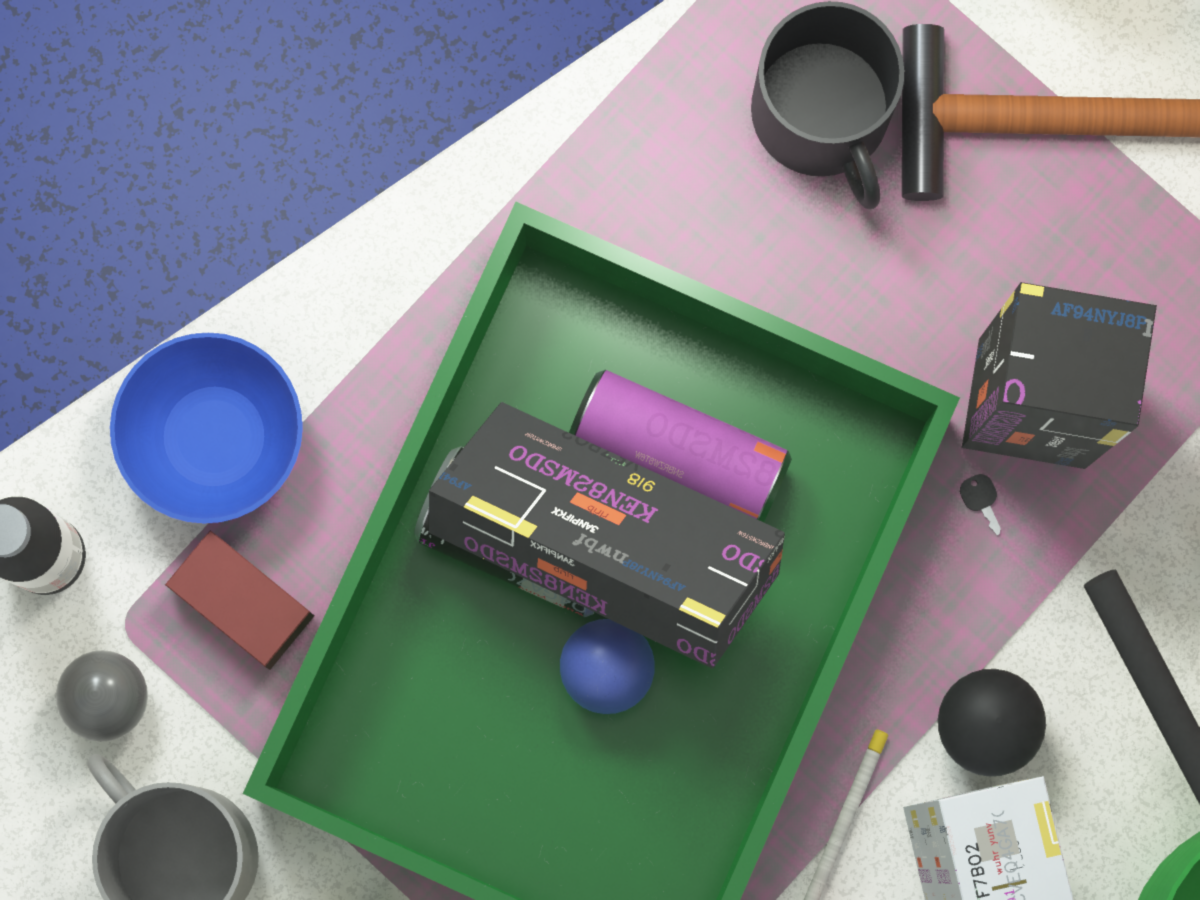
the hammer located at (1008, 114)–the ball located at (991, 722) distance: 0.39 meters.
the mug located at (170, 842) distance from viewpoint: 1.96 meters.
depth at the key located at (981, 498): 1.99 meters.
distance from camera to the point at (971, 279): 2.01 meters.
Euclidean distance the key located at (981, 498) to the point at (888, 413): 0.08 meters.
the ball located at (991, 722) range from camera: 1.91 meters.
